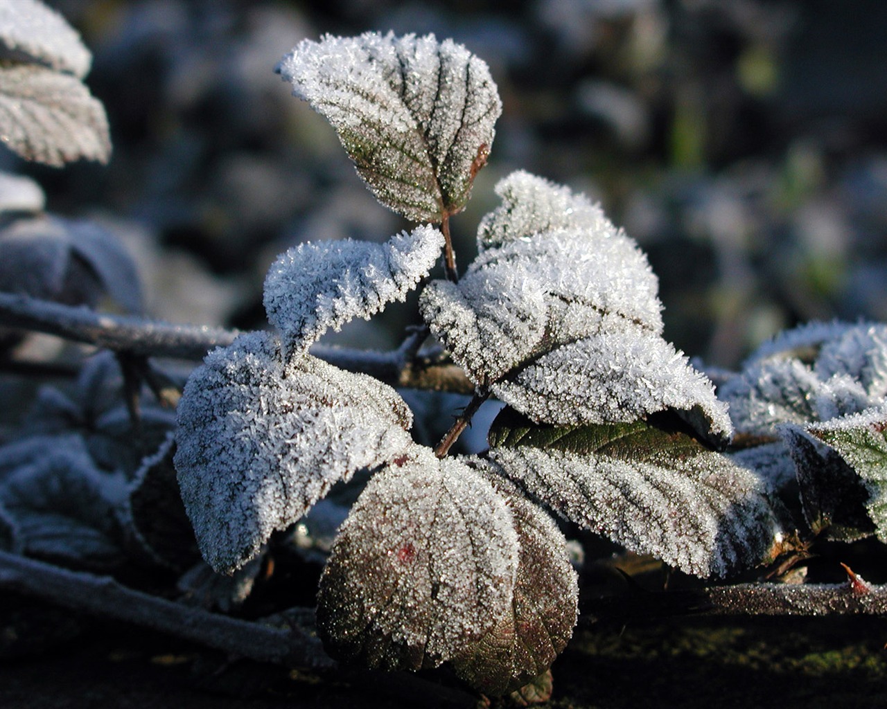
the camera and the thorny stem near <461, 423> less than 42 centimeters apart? yes
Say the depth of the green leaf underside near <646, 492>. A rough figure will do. about 17 centimeters
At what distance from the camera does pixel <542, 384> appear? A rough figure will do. about 18 centimeters
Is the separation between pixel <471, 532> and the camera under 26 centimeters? yes
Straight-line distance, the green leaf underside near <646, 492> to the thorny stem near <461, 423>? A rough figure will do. about 3 centimeters
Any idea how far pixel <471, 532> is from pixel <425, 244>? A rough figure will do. about 4 centimeters
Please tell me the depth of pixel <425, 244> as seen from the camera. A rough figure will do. about 17 centimeters
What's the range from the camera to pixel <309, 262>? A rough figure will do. about 17 centimeters
